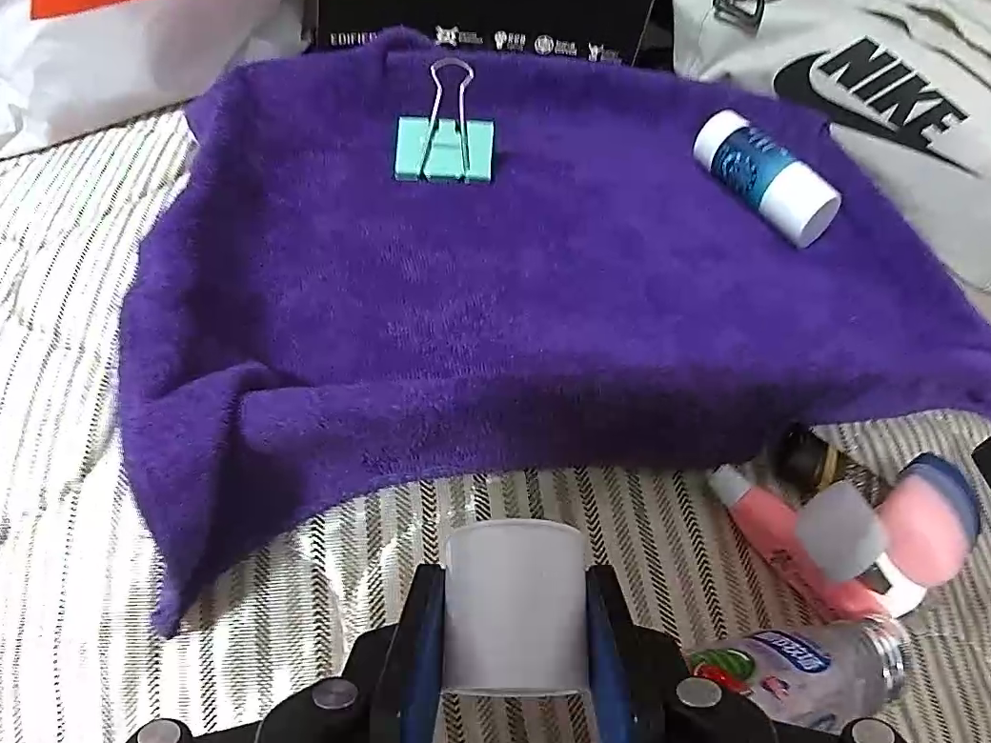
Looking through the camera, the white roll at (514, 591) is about 10cm away.
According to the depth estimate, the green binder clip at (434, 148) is 23cm from the camera.
